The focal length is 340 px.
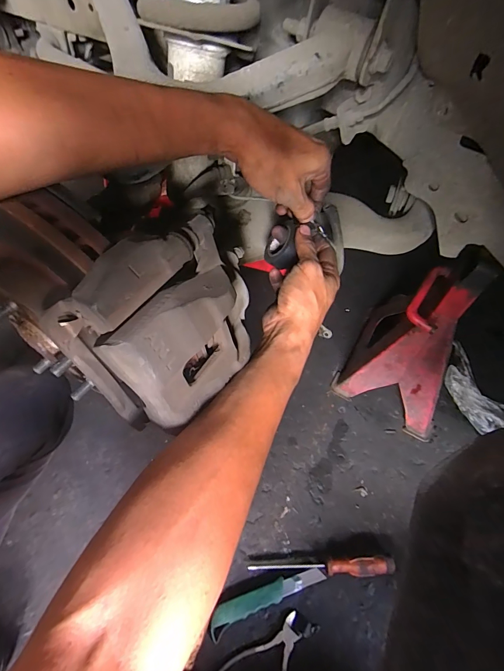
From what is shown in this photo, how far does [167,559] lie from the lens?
0.676 ft

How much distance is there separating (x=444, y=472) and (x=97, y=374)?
332 mm

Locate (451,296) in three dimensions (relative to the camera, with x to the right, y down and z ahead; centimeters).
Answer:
(29.9, -6.0, 50.9)

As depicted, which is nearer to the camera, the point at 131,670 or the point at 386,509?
the point at 131,670

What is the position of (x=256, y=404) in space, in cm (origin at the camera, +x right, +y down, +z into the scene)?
(0.3, 5.6, 28.2)

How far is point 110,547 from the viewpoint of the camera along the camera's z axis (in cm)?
21.7

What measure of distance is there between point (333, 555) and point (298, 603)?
0.088 metres

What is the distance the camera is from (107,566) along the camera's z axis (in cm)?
20.8

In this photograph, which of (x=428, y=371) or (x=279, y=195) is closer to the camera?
(x=279, y=195)

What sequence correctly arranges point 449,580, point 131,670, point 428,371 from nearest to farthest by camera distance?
point 131,670, point 449,580, point 428,371

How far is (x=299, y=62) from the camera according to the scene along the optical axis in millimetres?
296

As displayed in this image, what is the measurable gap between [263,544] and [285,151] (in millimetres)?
587

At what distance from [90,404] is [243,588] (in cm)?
44.5

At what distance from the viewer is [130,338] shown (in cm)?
22.6

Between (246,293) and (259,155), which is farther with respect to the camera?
(246,293)

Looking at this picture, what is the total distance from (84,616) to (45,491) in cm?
52.5

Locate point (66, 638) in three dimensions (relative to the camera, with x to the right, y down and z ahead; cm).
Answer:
(-9.8, 16.0, 18.2)

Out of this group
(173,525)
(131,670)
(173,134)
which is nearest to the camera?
(131,670)

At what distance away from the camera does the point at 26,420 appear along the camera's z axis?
445 millimetres

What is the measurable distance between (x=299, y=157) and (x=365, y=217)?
22.9 cm

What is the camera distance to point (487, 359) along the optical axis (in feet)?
2.764

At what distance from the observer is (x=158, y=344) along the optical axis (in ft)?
0.787

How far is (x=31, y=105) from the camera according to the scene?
190 mm
